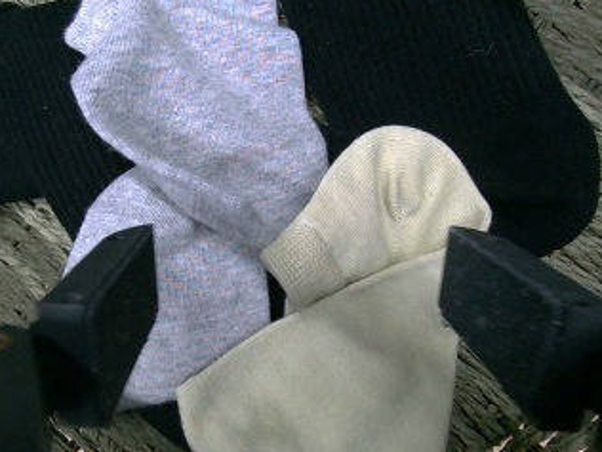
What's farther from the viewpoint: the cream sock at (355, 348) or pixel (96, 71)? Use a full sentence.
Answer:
Comparing how far the cream sock at (355, 348) and pixel (96, 71) are from the camera, the farther is the cream sock at (355, 348).
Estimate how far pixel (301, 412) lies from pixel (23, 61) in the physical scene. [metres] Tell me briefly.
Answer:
The straight-line distance between pixel (23, 61) and pixel (301, 412) is 0.156 meters.
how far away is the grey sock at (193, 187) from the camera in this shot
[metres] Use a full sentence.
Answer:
The grey sock at (193, 187) appears at a camera distance of 0.106 meters.
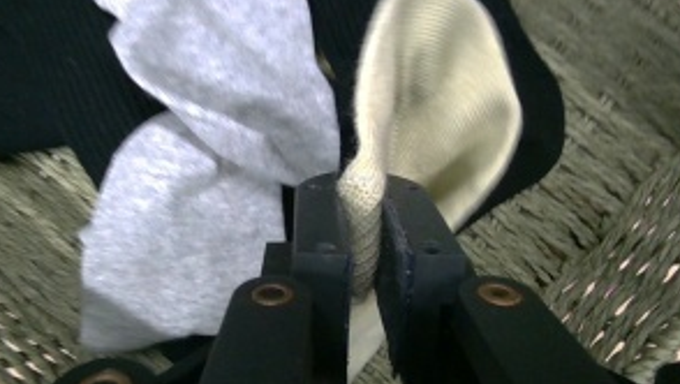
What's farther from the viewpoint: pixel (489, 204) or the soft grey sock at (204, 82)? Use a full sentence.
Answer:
Comparing how far pixel (489, 204) and the soft grey sock at (204, 82) are from the camera, the farther is pixel (489, 204).
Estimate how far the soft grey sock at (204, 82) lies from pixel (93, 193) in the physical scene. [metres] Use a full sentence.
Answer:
The straight-line distance between pixel (93, 193) and the soft grey sock at (204, 82) is 0.073 meters.
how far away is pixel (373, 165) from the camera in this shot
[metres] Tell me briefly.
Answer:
Pixel (373, 165) appears at a camera distance of 0.109 meters.
